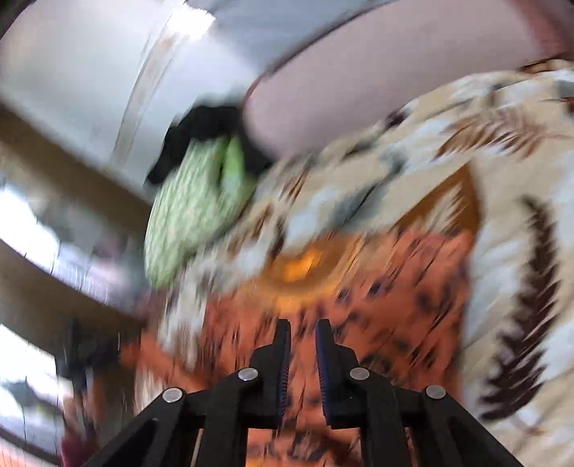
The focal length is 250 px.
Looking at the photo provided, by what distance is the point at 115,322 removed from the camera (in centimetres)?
94.9

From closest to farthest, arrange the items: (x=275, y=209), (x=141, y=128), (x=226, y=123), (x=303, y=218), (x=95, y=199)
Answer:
1. (x=303, y=218)
2. (x=275, y=209)
3. (x=226, y=123)
4. (x=141, y=128)
5. (x=95, y=199)

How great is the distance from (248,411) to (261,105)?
1.806 ft

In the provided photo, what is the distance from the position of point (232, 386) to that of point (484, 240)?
9.72 inches

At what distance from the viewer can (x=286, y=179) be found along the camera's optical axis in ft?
1.669

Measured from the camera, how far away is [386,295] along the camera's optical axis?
0.741 ft

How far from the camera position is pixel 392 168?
322 millimetres

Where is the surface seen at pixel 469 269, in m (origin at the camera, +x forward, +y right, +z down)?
(0.188, 0.173, 0.029)

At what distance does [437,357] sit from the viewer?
15.9cm

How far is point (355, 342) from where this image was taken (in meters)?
0.221

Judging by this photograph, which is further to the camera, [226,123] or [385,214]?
[226,123]

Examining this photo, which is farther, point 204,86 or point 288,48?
point 204,86

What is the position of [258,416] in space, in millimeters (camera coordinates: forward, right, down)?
(61, -10, 55)

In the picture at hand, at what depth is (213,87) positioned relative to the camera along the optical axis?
713 millimetres

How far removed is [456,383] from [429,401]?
5.61 inches

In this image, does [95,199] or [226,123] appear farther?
[95,199]

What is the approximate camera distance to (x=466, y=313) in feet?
0.560

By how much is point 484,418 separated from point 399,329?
119 mm

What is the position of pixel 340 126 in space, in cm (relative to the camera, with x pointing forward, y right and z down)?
(42.9, 9.7, -20.3)

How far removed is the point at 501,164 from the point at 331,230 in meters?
0.245

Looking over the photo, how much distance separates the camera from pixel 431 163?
275 mm

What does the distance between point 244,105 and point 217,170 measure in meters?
0.172

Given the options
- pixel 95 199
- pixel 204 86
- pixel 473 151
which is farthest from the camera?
pixel 95 199
